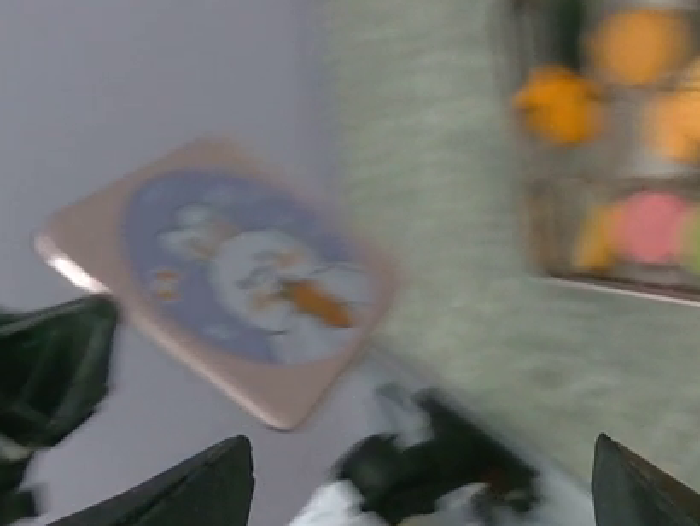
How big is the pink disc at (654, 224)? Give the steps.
Actual size ≈ 4.4 cm
Opposite edges: (647, 264), (660, 192)
Size in the image = √((660 - 647)² + (264 - 192)²) = 73 px
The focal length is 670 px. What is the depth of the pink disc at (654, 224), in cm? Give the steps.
Depth = focal length × actual size / size in the image = 670 × 4.4 / 73 = 40.4 cm
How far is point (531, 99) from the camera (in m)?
0.444
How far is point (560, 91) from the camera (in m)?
0.423
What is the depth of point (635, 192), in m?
0.415
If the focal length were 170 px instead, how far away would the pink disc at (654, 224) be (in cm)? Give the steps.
Depth = focal length × actual size / size in the image = 170 × 4.4 / 73 = 10.2 cm
